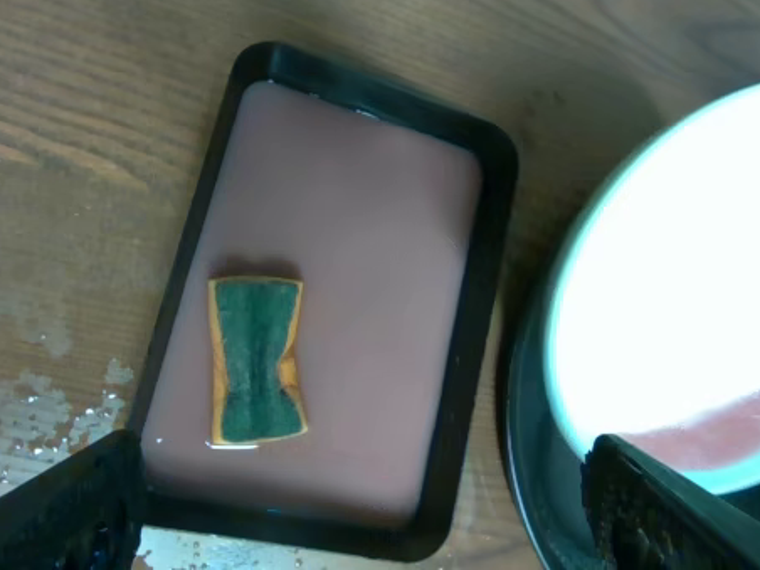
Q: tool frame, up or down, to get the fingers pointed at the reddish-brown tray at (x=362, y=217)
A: Down.
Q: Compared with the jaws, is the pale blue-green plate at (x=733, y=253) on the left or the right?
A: Right.
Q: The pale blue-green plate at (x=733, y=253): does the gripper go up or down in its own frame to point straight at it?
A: Down.
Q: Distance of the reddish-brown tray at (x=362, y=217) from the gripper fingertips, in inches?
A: About 10.5 inches.
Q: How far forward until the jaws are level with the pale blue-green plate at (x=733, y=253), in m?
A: About 0.155 metres.
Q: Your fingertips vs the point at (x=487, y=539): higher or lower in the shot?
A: Higher.
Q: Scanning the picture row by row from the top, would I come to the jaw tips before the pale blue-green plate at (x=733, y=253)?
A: No.
